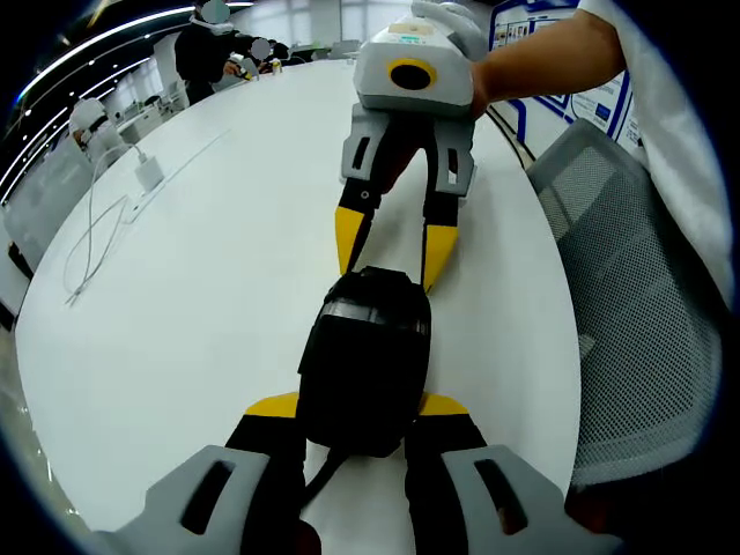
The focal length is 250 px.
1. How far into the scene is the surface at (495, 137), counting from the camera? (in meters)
0.39 meters
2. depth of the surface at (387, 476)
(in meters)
0.11 meters
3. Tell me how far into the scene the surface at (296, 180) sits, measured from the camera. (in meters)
0.27 meters
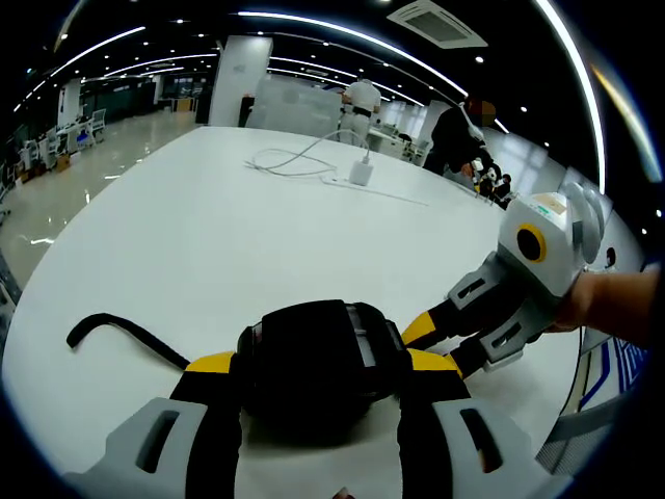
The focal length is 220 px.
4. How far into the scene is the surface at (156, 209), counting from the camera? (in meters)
0.24 meters
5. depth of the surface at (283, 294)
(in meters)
0.20 meters
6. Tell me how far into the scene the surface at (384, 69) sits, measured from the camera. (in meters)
4.14 meters
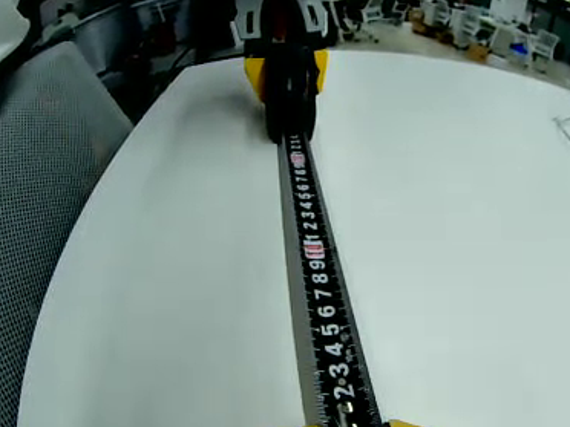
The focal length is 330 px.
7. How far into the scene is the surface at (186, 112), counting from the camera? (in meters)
0.39 meters
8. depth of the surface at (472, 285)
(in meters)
0.16 meters
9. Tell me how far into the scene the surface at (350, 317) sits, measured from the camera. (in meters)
0.15 meters
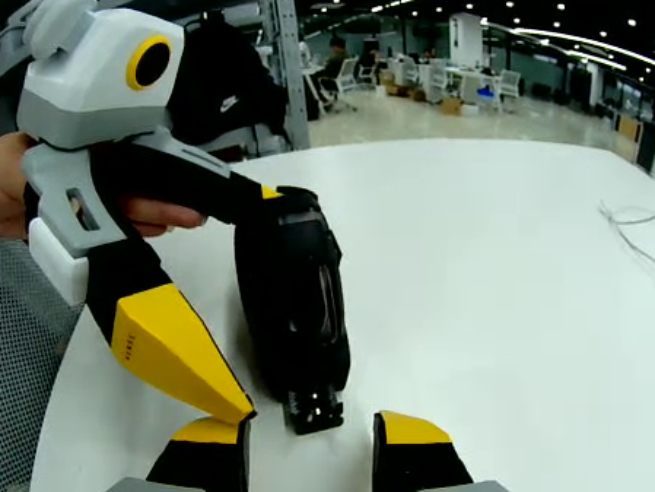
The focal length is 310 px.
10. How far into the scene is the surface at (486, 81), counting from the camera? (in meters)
3.51 meters
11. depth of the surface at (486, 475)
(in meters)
0.10 meters
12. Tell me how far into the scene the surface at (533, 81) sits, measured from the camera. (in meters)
3.99 meters
